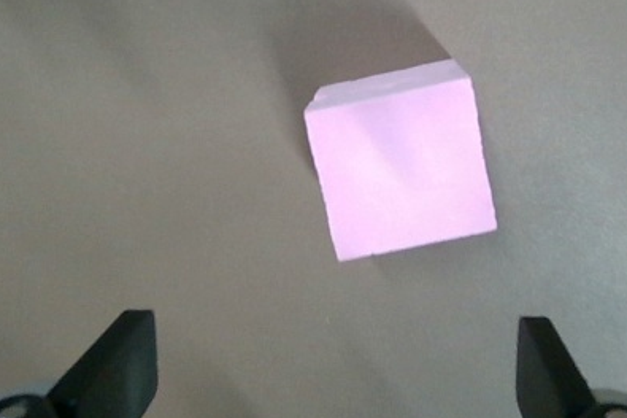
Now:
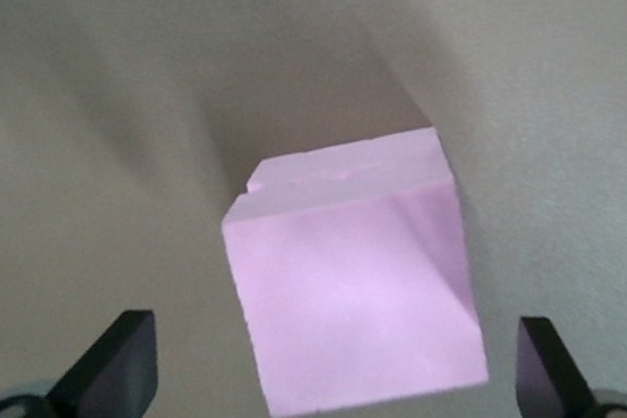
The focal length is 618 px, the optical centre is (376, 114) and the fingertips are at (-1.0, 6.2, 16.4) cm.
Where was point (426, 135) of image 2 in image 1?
[447, 63]
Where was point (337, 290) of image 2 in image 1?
[388, 162]
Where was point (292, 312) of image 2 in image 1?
[356, 177]
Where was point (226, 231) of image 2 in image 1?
[307, 118]
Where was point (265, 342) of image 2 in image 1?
[335, 200]
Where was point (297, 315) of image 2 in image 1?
[359, 180]
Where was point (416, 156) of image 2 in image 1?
[442, 72]
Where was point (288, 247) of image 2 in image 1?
[353, 129]
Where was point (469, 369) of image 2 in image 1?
[482, 221]
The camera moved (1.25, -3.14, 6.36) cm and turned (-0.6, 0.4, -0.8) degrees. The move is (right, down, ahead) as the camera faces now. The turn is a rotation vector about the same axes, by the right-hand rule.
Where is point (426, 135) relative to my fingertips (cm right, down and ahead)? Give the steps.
Same point in image 1: (447, 63)
Lens distortion: small
With the camera's turn undone = (447, 63) rotated by (0.6, -0.4, 0.8) degrees = (443, 57)
Parallax in y = 57 − 135 = -78 px
Pixels from centre = 57 − 114 = -57 px
Depth = (focal length × move down − pixels from centre × move ahead) ÷ parallax = (618 × (-3.14) − (-57) × 6.36) ÷ (-78) = (-1940.52 − (-362.52)) ÷ (-78) = -1578 ÷ (-78) = 20.2 cm
Right of the camera = (x − centre x) × depth ÷ focal length = (426 − 376) × 20.2 ÷ 618 = 1.6 cm
Down from the camera = (y − centre y) × depth ÷ focal length = (135 − 114) × 20.2 ÷ 618 = 0.7 cm
Offset = (right, down, depth) − fingertips = (1.6, 0.7, 20.2) − (-1.0, 6.2, 16.4) = (2.6, -5.5, 3.8) cm
Between the fingers? no
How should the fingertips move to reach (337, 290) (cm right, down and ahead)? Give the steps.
Same point in image 1: (388, 162)
Lens distortion: small
With the camera's turn undone = (388, 162) rotated by (0.6, -0.4, 0.8) degrees = (383, 156)
Parallax in y = 156 − 290 = -134 px
Pixels from centre = 156 − 114 = 42 px
Depth = (focal length × move down − pixels from centre × move ahead) ÷ parallax = (618 × (-3.14) − 42 × 6.36) ÷ (-134) = (-1940.52 − 267.12) ÷ (-134) = -2207.64 ÷ (-134) = 16.5 cm
Right of the camera = (x − centre x) × depth ÷ focal length = (337 − 376) × 16.5 ÷ 618 = -1.0 cm
Down from the camera = (y − centre y) × depth ÷ focal length = (290 − 114) × 16.5 ÷ 618 = 4.7 cm
Offset = (right, down, depth) − fingertips = (-1.0, 4.7, 16.5) − (-1.0, 6.2, 16.4) = (0.0, -1.5, 0.1) cm
Between the fingers? maybe
